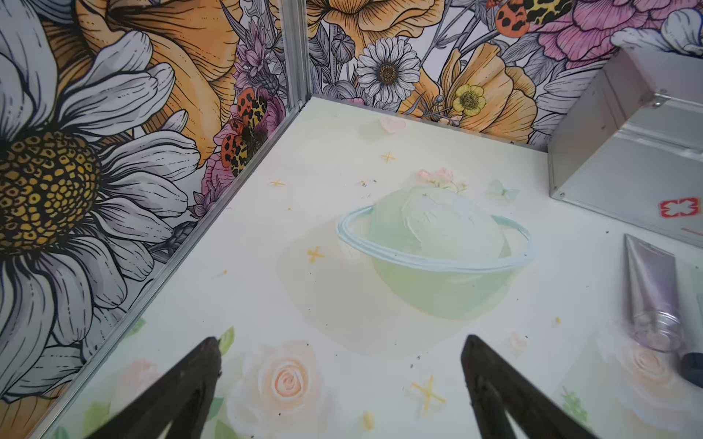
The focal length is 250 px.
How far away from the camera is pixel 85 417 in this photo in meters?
0.229

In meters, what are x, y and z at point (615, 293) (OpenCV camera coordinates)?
(0.329, 0.091, 0.300)

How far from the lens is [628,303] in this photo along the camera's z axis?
293 mm

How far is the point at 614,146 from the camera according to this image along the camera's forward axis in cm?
31.5

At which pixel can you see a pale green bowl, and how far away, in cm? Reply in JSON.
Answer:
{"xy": [436, 266], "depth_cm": 31.7}

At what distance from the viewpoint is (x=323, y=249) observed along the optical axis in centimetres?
33.1

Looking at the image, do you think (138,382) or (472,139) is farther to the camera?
(472,139)

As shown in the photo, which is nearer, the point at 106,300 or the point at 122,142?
the point at 122,142

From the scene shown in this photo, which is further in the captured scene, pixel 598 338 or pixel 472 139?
pixel 472 139

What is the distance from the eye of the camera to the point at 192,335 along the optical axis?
0.880 feet

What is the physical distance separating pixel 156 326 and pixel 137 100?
0.233 meters

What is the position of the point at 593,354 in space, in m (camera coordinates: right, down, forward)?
(0.262, 0.140, 0.260)

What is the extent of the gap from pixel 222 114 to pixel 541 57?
524 mm

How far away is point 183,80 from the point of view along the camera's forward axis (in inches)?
12.22

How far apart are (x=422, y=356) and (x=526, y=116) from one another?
1.511ft

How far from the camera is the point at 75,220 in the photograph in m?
0.241

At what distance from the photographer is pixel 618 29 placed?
35.4 cm

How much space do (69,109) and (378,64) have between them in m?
0.468
